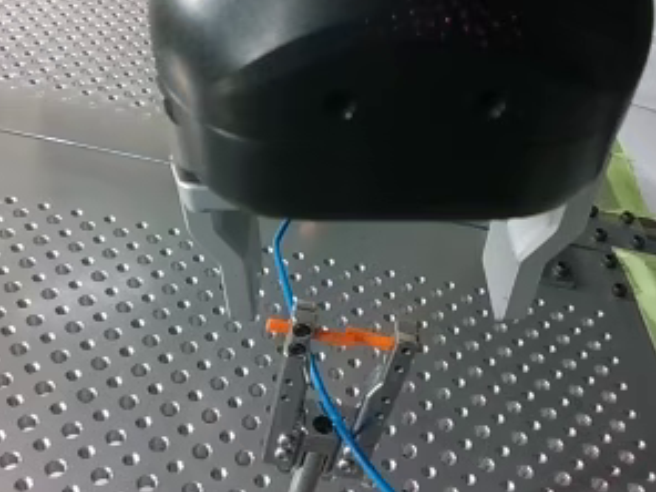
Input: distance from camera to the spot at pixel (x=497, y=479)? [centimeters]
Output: 33.1
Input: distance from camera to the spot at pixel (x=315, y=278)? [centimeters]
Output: 41.5
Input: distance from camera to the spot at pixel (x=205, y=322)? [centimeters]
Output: 37.1
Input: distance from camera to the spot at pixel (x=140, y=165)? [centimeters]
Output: 46.8
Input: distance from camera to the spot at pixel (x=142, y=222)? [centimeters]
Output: 42.4
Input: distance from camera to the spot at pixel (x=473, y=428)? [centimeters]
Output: 35.2
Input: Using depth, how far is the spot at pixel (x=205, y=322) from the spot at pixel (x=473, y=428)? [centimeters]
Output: 15.5
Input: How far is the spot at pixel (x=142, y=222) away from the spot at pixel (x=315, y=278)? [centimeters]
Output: 11.5
